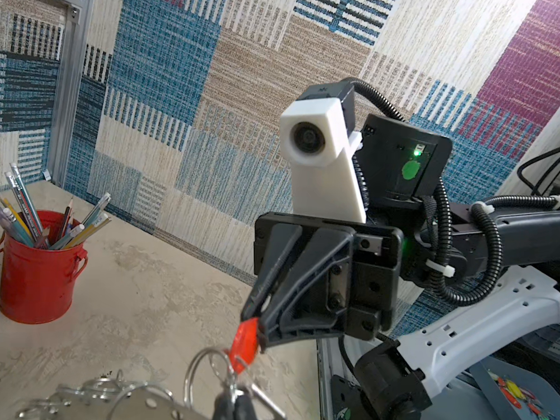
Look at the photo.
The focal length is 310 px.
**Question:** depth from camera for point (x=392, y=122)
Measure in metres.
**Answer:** 0.262 m

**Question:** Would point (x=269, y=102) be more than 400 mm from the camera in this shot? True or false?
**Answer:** true

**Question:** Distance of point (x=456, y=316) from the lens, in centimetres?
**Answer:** 44.2 cm

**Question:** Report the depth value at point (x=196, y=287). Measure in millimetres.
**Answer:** 611 mm

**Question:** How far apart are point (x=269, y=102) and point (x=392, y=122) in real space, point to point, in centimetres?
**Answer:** 43.6 cm

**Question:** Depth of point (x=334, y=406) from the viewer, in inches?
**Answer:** 19.9 in

